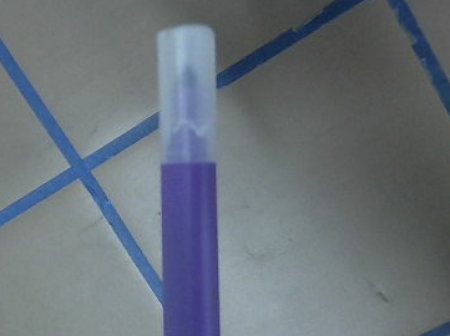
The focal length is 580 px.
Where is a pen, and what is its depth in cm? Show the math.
Pixel: (187, 67)
Edges: (163, 255), (215, 254)
Size in pixels = sqrt((215 - 163)^2 + (255 - 254)^2) = 52 px
Physical size: about 1.4 cm
Distance = focal length * physical size / size in pixels = 580 * 1.4 / 52 = 15.6 cm
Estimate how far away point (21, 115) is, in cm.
42.2
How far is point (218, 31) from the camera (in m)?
0.393
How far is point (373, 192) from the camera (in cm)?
40.4
